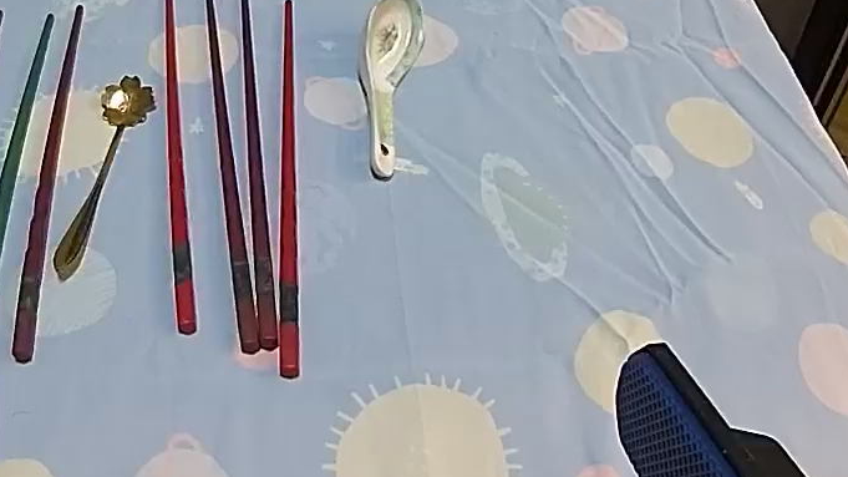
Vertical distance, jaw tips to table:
140 mm
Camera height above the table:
257 mm
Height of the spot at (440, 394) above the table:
0 mm
